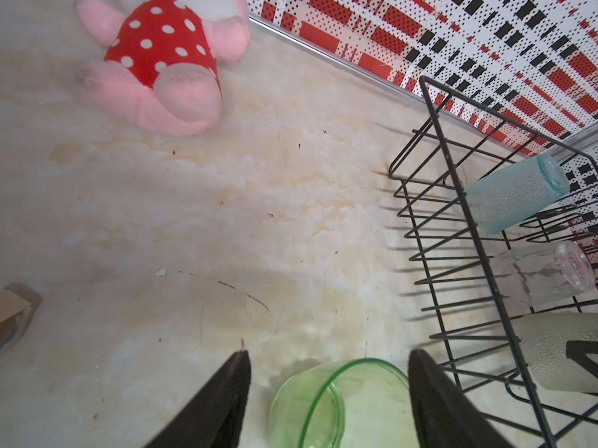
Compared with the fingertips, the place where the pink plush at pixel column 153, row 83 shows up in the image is higher.
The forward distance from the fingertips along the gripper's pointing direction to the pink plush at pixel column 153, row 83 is 14.7 centimetres.
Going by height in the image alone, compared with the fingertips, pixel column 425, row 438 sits lower.
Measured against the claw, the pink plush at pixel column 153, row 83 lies left.
